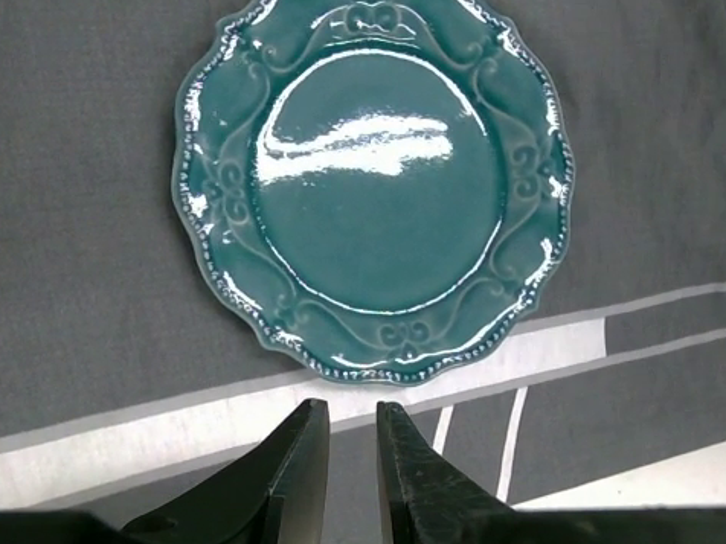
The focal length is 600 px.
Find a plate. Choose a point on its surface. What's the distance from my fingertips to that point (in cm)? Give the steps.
Where the fingertips would meet: pixel (348, 412), depth ≈ 14.9 cm
Plate: pixel (375, 179), depth ≈ 30.5 cm
Ahead = object depth - fingertip depth = 30.5 - 14.9 = 15.6 cm
Right of the fingertips ≈ 0.8 cm
Down from the fingertips ≈ -10.2 cm
Total distance = √(ahead² + right² + down²) = √(15.6² + 0.8² + (-10.2)²) = 18.7 cm
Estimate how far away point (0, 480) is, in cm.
25.8
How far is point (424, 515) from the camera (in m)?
0.077
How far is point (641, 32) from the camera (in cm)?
34.4
